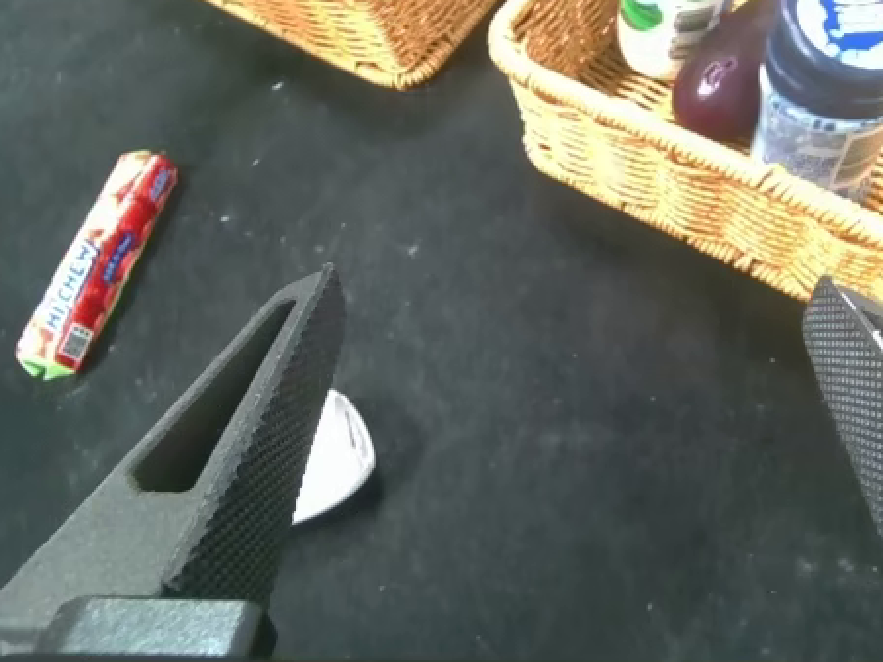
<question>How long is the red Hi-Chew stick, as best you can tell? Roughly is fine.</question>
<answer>13 centimetres</answer>
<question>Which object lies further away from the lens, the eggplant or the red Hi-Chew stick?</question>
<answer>the red Hi-Chew stick</answer>
